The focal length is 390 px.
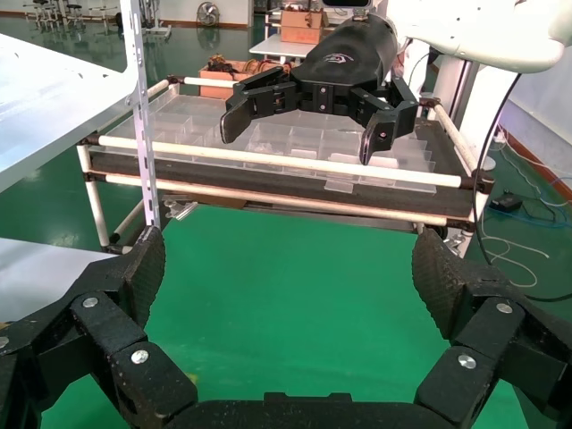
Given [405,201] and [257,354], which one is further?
[405,201]

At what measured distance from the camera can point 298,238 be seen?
0.798 metres

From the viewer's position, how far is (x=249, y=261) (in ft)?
2.375

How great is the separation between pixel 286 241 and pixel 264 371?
0.987 ft

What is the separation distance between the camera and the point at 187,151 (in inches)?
40.93

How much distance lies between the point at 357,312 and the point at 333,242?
0.186 m

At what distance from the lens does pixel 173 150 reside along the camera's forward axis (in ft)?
3.450

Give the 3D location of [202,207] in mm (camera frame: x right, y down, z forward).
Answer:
(-187, -15, 859)

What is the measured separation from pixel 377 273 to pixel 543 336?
0.634 m

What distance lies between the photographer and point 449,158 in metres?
1.132

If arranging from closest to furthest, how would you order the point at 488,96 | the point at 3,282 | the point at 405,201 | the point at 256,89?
the point at 256,89
the point at 3,282
the point at 405,201
the point at 488,96

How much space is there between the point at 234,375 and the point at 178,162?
750mm

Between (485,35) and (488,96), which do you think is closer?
(485,35)

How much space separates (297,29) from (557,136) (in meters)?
2.724

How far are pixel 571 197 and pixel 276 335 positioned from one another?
109.82 inches

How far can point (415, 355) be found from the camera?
0.577 metres

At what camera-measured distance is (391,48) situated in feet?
1.286

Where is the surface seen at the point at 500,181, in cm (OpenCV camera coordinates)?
(155.6, -23.7, 287.9)

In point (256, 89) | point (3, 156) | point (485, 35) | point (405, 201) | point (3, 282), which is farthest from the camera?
point (405, 201)

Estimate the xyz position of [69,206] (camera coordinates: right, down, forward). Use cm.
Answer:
(-127.8, -4.5, 223.0)

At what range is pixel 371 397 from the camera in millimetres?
514

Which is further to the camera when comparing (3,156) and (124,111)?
(124,111)

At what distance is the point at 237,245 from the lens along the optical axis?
29.84 inches
